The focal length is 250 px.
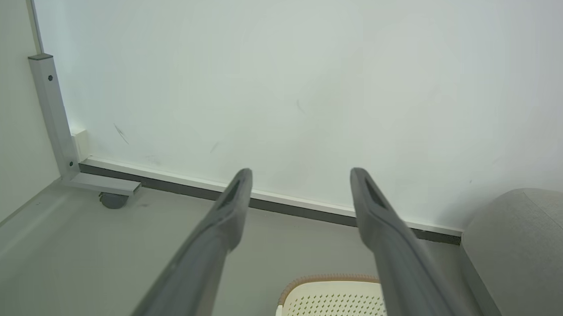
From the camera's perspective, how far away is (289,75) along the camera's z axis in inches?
23.54

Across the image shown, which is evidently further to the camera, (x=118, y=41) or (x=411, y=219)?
(x=411, y=219)

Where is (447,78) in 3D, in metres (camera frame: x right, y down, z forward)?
(0.400, -0.193, 0.570)

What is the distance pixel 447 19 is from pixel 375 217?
63.7 centimetres

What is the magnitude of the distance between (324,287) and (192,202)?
469mm

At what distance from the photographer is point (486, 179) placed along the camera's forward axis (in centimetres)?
67.9

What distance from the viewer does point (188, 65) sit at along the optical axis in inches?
23.90

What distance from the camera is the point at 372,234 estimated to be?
3.34 inches

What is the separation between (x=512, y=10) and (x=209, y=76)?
702 mm

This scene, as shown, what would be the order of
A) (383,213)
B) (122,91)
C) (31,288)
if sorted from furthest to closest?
1. (122,91)
2. (31,288)
3. (383,213)

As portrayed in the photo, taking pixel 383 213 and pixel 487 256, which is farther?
pixel 487 256

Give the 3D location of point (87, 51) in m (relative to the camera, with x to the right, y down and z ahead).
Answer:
(-0.463, -0.254, 0.606)

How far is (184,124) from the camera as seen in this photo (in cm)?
67.4

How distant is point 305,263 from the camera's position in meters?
0.639

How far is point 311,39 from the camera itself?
1.842ft

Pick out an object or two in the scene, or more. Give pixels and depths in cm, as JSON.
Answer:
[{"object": "seat", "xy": [540, 259], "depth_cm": 43.9}]

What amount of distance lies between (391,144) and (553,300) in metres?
0.458

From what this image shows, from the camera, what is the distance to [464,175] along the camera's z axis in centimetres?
67.9
